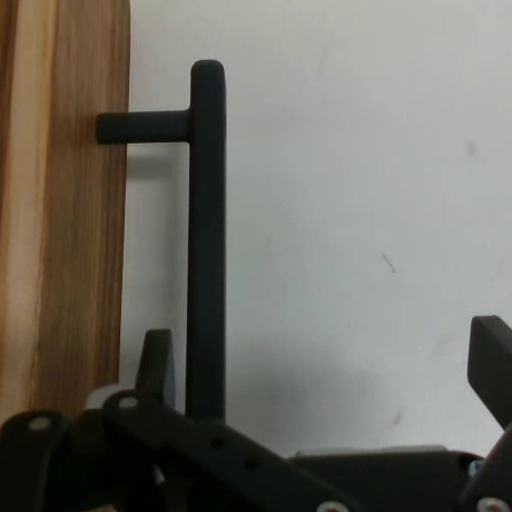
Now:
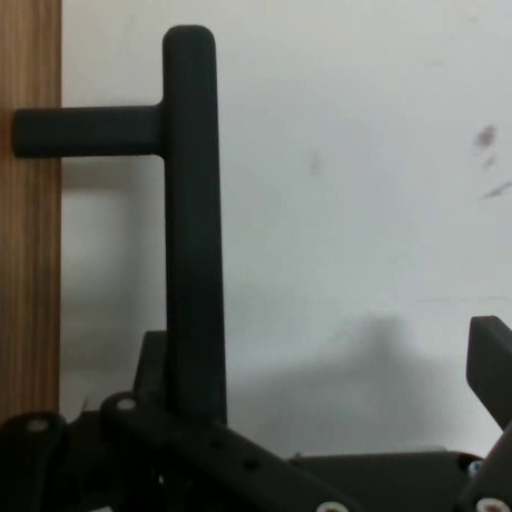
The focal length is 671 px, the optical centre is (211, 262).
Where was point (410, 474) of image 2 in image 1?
on the gripper
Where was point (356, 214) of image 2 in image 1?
[505, 191]
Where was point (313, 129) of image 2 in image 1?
[470, 130]
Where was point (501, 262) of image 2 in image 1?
out of view
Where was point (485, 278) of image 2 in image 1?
out of view
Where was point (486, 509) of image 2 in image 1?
on the gripper
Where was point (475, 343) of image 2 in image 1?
on the gripper
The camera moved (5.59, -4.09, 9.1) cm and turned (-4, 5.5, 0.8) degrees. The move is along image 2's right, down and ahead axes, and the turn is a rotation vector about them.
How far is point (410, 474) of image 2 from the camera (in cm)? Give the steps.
Same point in image 1: it moves with the camera, so can't triangulate
Estimated depth ≈ 11.2 cm
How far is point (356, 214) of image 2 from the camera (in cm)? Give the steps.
Same point in image 1: (505, 191)
Lens distortion: small
Without the rotation = (505, 191) rotated by (4, -5.5, -0.8) degrees = (432, 143)
Shift in x = 432 − 356 = 76 px
Pixels from centre = 432 − 211 = 221 px
Depth = (focal length × move right − pixels from centre × move ahead) ÷ shift = (671 × 5.59 − 221 × 9.1) ÷ 76 = (3750.89 − 2011.1) ÷ 76 = 1739.79 ÷ 76 = 22.9 cm
